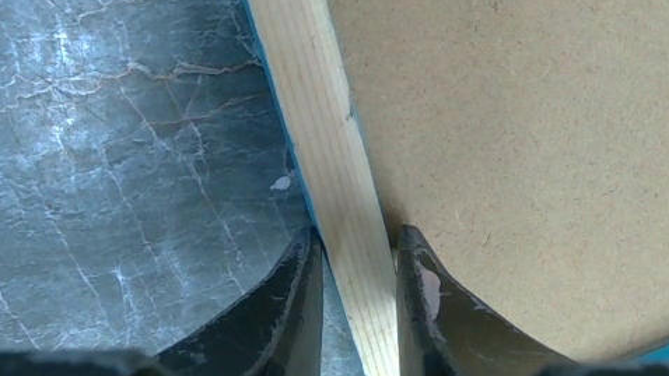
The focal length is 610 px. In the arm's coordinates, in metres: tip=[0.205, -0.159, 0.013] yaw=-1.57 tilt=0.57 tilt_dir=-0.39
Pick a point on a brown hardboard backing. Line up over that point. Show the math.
Brown hardboard backing: pixel (640, 10)
Spot straight below the gripper: (355, 233)
Gap right in the image ~ 0.071 m
Gap up in the image ~ 0.054 m
Image right, in the arm's axes = (cos(yaw), sin(yaw)) = (cos(-1.57), sin(-1.57)) = (0.001, -1.000)
Image up, in the arm's axes = (-sin(yaw), cos(yaw)) = (1.000, 0.001)
Move = gap right * image right + gap up * image up = 0.071 * (0.001, -1.000) + 0.054 * (1.000, 0.001) = (0.054, -0.071) m
Goal = tip + move = (0.205, -0.159) + (0.054, -0.071) = (0.259, -0.230) m
Length of the move = sqrt(0.054**2 + (-0.071)**2) = 0.089 m
Lined up to begin with (within 0.02 m)? 0.089 >= 0.02, so no
